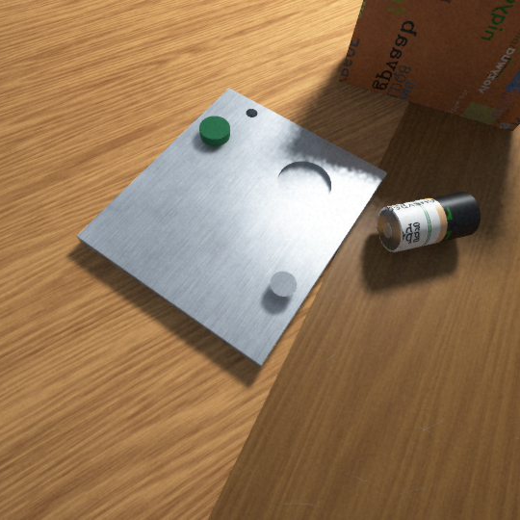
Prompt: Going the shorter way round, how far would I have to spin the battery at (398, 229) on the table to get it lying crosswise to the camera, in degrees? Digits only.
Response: 15

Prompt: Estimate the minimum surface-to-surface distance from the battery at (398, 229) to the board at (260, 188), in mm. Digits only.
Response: 12

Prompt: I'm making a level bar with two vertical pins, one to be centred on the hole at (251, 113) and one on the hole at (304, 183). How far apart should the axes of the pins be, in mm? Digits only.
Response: 82

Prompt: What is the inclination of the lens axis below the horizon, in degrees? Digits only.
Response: 65

